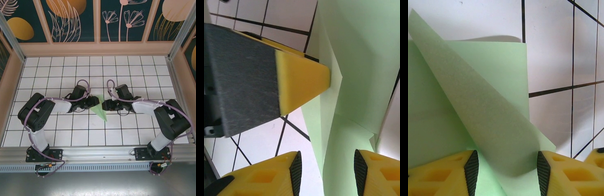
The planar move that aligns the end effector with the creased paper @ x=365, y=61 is 3.0 cm to the right and 4.2 cm up.
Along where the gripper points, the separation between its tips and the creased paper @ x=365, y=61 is 6.0 cm.
